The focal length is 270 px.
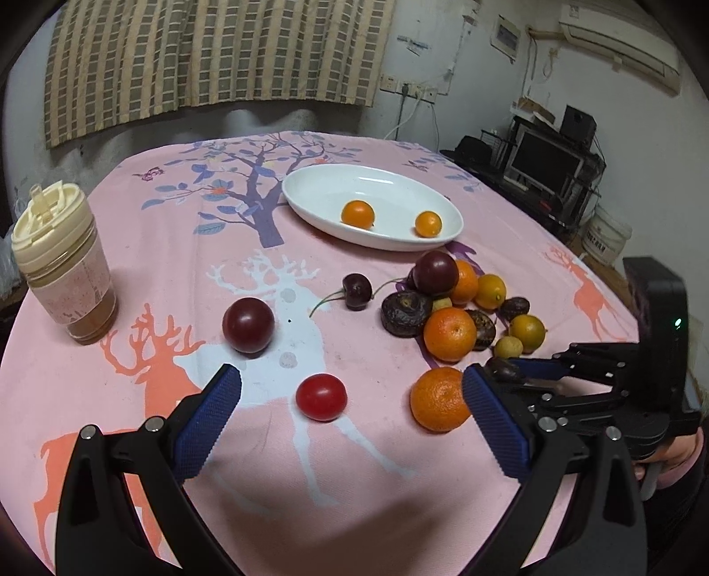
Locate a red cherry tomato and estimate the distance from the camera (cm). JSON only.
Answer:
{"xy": [321, 397], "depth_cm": 14.9}

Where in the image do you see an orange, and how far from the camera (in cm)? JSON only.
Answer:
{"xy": [437, 399], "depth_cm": 15.2}

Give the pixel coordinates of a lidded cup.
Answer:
(62, 266)

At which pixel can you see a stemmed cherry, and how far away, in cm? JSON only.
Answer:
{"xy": [357, 290], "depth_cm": 22.7}

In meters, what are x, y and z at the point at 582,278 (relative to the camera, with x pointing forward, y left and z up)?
(0.367, -0.425, 0.025)

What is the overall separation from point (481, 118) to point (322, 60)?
3.420ft

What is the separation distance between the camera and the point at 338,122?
1057 mm

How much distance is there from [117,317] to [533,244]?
23.52 inches

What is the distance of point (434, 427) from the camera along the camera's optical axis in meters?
0.150

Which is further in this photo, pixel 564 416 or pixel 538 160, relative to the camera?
pixel 538 160

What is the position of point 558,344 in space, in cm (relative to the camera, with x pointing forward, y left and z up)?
(23.9, -23.5, -6.0)

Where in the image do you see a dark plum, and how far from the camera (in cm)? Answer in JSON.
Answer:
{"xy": [248, 324], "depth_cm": 17.0}

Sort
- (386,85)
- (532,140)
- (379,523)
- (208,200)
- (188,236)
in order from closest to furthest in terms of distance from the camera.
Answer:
(379,523)
(188,236)
(208,200)
(386,85)
(532,140)

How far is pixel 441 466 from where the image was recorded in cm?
14.2

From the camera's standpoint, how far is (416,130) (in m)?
1.213

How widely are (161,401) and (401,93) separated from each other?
1.427 metres

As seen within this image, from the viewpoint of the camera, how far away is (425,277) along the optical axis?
222mm

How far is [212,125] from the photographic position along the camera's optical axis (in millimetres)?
835

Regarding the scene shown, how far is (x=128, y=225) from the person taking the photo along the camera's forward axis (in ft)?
0.866

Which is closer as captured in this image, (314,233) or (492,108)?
(314,233)

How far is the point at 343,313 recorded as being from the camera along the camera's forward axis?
9.14 inches

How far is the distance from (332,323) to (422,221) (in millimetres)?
187

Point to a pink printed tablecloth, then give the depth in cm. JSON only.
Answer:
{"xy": [133, 248], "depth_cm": 23.7}
